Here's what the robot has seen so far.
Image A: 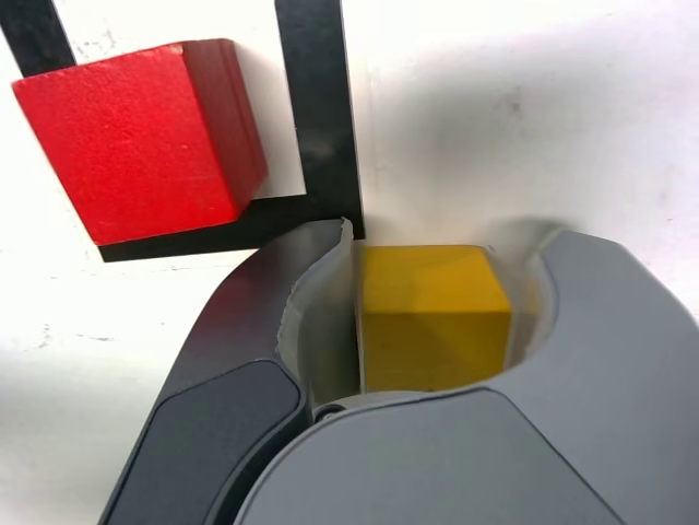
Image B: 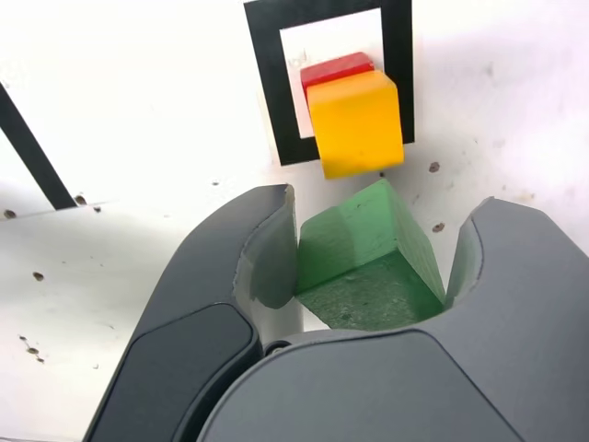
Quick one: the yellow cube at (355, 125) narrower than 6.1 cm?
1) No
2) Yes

2

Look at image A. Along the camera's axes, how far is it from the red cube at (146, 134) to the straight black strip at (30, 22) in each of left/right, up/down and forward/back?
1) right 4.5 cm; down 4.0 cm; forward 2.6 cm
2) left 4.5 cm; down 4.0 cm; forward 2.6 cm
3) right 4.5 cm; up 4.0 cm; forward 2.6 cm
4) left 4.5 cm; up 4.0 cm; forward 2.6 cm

4

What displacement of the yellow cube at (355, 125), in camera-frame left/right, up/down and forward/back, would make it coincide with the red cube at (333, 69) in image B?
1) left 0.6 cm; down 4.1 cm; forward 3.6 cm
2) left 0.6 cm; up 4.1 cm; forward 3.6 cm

2

